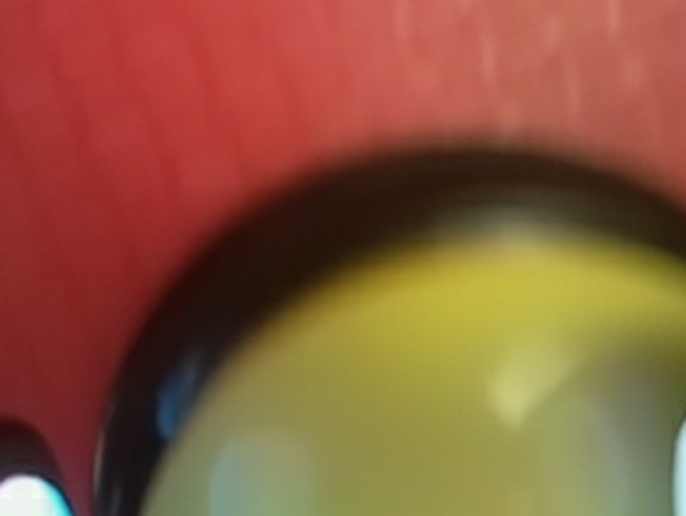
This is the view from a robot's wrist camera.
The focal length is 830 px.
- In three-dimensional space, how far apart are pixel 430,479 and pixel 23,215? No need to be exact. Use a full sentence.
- The Euclidean distance from pixel 430,479 to pixel 23,215 measures 0.06 m.
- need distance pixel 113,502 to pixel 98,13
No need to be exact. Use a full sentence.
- The direct distance between pixel 113,502 and pixel 98,13 works out to 0.06 m.
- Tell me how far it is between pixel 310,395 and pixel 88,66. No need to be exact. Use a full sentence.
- The distance separating pixel 310,395 and pixel 88,66 is roughly 0.05 m.
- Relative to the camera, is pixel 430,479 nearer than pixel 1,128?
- yes
